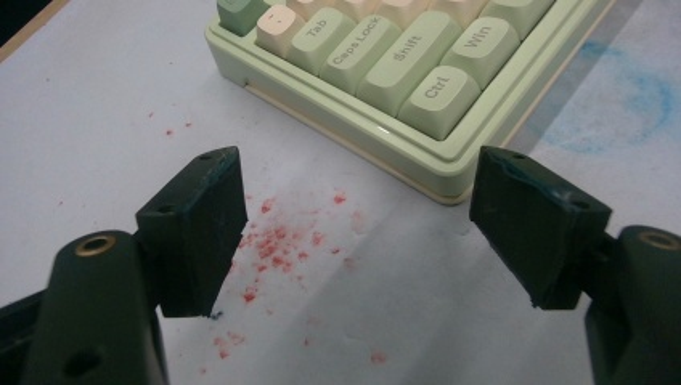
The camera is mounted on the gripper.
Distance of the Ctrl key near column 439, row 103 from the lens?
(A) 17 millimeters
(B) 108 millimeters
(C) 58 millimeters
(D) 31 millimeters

B

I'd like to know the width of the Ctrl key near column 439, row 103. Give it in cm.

2.2 centimeters

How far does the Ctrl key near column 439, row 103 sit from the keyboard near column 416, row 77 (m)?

0.016 meters

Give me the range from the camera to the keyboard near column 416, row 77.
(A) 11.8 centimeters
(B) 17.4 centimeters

A

